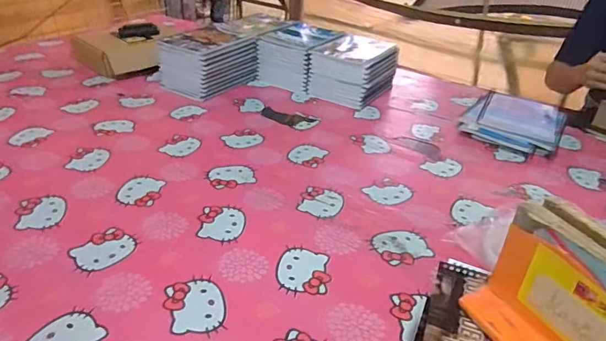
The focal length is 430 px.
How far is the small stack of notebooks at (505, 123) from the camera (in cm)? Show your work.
Endpoints: (464, 111), (561, 137)
True size ≈ 22.8 cm
Size in the image = √((561 − 464)² + (137 − 111)²) = 100 px
Distance = focal length × true size ÷ size in the image = 430 × 22.8 ÷ 100 = 98.0 cm
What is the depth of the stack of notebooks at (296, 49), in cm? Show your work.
Endpoints: (260, 37), (340, 37)
True size ≈ 21.8 cm
Size in the image = 340 − 260 = 80 px
Distance = focal length × true size ÷ size in the image = 430 × 21.8 ÷ 80 = 117.2 cm
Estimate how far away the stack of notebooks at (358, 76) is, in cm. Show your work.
Endpoints: (309, 70), (396, 70)
True size ≈ 22.2 cm
Size in the image = 396 − 309 = 87 px
Distance = focal length × true size ÷ size in the image = 430 × 22.2 ÷ 87 = 109.7 cm
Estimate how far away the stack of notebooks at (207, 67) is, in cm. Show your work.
Endpoints: (158, 62), (257, 62)
True size ≈ 25.5 cm
Size in the image = 257 − 158 = 99 px
Distance = focal length × true size ÷ size in the image = 430 × 25.5 ÷ 99 = 110.8 cm
